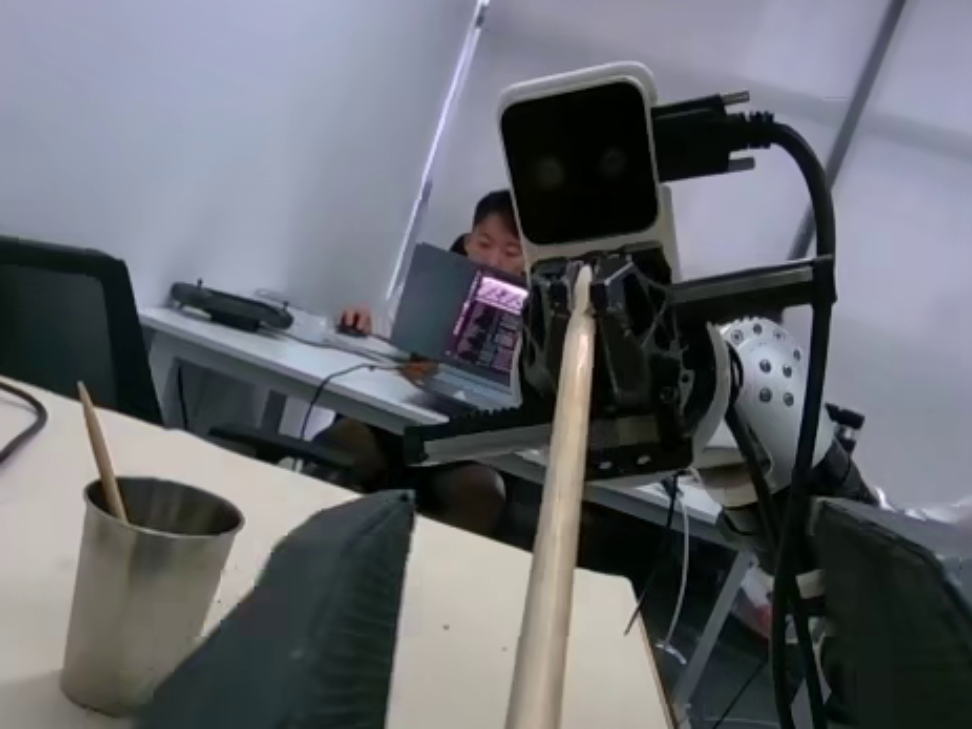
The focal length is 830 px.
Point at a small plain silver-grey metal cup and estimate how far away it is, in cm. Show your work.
Location: (139, 593)
Opposite edges: (138, 708), (166, 481)
Size in pixels = √((166 − 138)² + (708 − 481)²) = 229 px
True size ≈ 9.8 cm
Depth = focal length × true size / size in pixels = 830 × 9.8 / 229 = 35.5 cm
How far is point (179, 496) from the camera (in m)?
0.374
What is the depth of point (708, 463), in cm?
34.1
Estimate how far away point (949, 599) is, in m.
0.071
